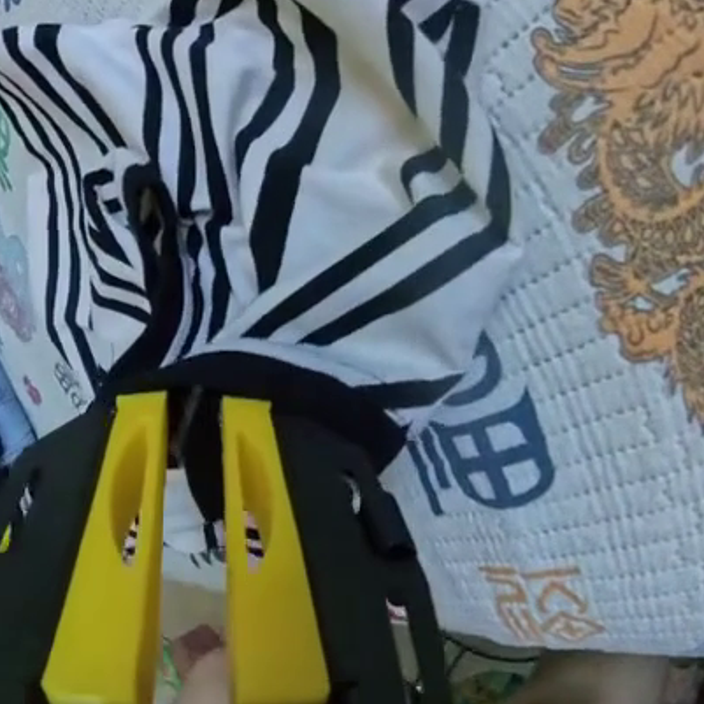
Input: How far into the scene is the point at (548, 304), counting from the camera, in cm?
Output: Around 17.8cm.
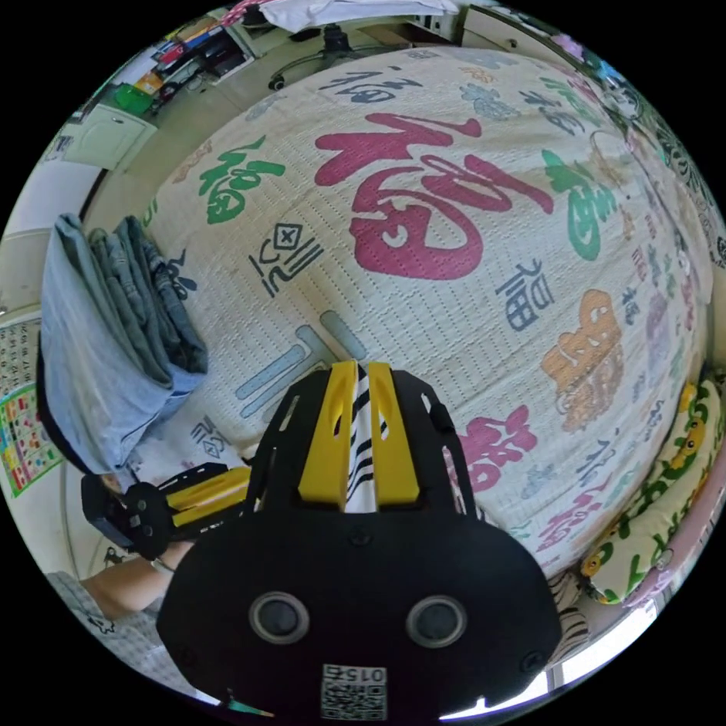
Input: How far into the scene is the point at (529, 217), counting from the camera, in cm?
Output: Around 17.2cm.
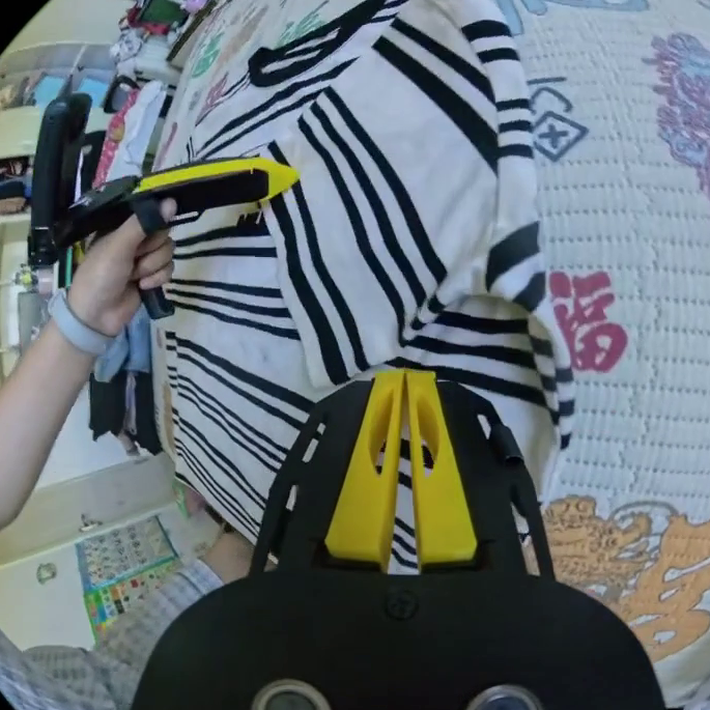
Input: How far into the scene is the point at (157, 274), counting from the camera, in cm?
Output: Around 23.8cm.
